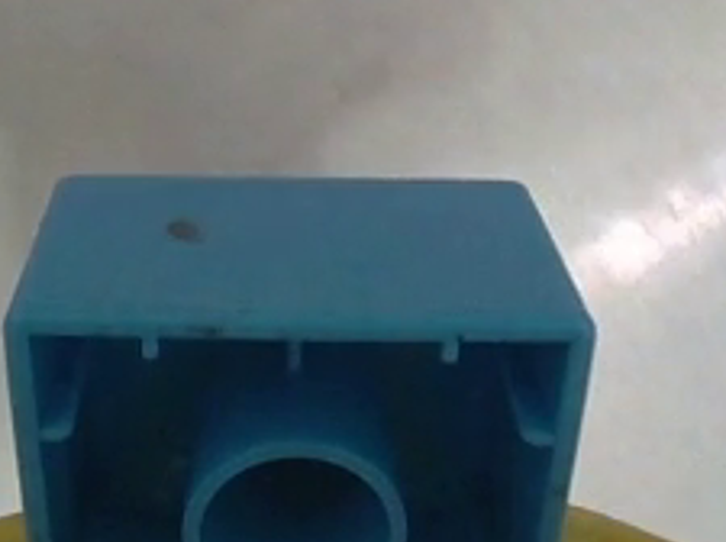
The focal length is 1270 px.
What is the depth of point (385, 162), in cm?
14.6
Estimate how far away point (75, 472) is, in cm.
7.5
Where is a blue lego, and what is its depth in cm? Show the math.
Pixel: (301, 395)
Opposite edges: (27, 529), (559, 529)
Apparent span = 559 - 27 = 532 px
Actual span ~ 3.0 cm
Distance from the camera = focal length * actual span / apparent span = 1270 * 3.0 / 532 = 7.2 cm
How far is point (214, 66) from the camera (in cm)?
14.3
